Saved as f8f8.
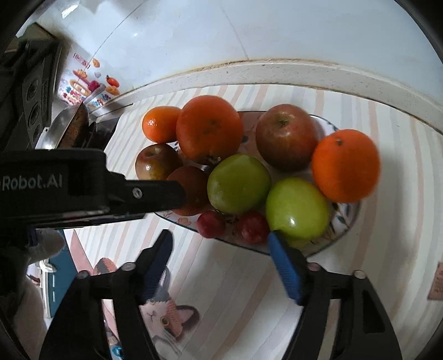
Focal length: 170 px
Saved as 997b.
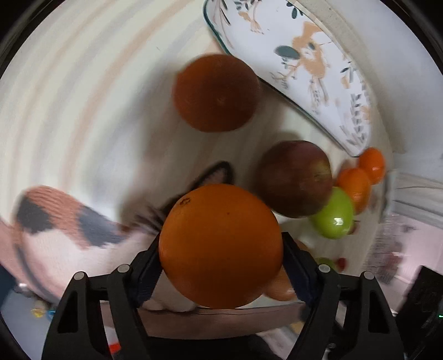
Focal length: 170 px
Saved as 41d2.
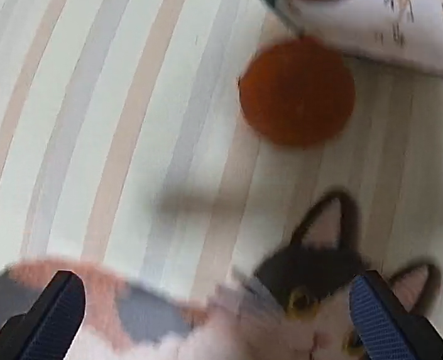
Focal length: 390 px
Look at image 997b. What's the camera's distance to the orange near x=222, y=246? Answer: Approximately 0.075 m
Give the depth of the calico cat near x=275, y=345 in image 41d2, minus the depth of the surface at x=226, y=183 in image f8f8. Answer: 0.045 m
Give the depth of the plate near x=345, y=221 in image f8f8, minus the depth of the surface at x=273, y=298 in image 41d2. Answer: -0.077 m
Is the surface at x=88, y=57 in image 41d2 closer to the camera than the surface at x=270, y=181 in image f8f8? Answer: No
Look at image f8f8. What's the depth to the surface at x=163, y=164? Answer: Approximately 0.193 m
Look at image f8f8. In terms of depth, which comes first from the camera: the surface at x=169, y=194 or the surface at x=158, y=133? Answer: The surface at x=169, y=194
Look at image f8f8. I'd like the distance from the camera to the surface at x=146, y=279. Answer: Approximately 0.069 m
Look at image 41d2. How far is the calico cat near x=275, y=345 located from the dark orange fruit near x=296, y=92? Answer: Approximately 0.129 m
